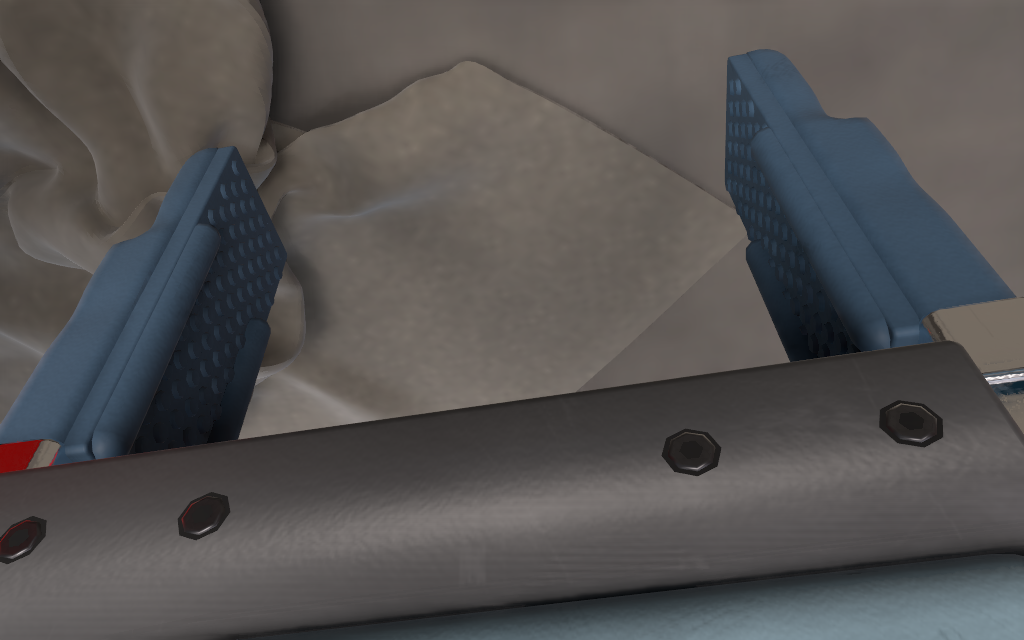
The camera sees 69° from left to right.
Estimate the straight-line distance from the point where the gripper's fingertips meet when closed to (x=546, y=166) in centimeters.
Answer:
5.0

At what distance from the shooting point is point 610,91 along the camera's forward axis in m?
0.184

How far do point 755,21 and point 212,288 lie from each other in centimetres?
13.5

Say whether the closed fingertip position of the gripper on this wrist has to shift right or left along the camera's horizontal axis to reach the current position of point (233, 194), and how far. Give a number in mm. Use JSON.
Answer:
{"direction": "left", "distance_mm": 48}

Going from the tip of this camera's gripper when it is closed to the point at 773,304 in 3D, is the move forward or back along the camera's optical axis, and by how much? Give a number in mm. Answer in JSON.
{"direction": "back", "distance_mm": 30}

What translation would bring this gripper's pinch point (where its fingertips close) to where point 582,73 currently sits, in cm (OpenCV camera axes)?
(2.2, -2.9, 3.1)

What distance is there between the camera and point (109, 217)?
17.4 centimetres

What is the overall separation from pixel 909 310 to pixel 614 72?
0.382 ft

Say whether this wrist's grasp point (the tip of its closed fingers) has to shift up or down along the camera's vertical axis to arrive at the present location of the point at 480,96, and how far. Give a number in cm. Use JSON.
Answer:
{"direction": "up", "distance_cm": 2.2}

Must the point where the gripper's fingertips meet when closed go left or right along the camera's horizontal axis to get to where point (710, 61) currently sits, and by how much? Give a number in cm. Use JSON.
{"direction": "right", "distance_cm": 5.3}

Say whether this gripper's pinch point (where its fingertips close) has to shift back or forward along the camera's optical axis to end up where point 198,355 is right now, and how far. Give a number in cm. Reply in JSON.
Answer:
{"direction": "back", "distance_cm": 3.2}

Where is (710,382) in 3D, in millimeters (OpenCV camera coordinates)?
(18, 6, 67)

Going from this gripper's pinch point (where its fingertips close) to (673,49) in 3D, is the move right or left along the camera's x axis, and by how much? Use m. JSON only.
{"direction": "right", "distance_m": 0.044}

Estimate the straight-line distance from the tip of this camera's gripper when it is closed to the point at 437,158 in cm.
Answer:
4.0

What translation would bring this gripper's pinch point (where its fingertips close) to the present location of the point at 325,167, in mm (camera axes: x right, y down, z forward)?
(-43, -8, 40)

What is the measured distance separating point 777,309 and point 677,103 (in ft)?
0.283

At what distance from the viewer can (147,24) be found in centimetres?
16.4

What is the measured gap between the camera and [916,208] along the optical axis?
95 millimetres

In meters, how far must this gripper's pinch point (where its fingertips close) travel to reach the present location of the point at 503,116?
0.039

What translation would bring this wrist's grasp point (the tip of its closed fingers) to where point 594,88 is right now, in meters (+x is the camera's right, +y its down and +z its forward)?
(0.025, -0.026, 0.034)
